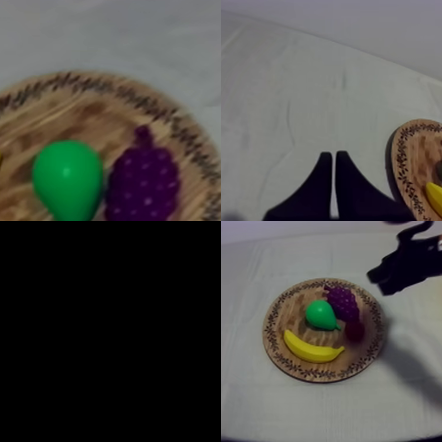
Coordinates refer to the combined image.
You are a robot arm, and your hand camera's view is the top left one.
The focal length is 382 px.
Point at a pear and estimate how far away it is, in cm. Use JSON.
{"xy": [68, 182], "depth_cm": 31.5}
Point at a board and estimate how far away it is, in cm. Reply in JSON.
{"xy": [15, 113], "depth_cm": 39.5}
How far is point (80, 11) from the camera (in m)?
0.470
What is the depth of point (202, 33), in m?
0.457
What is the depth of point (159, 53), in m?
0.440
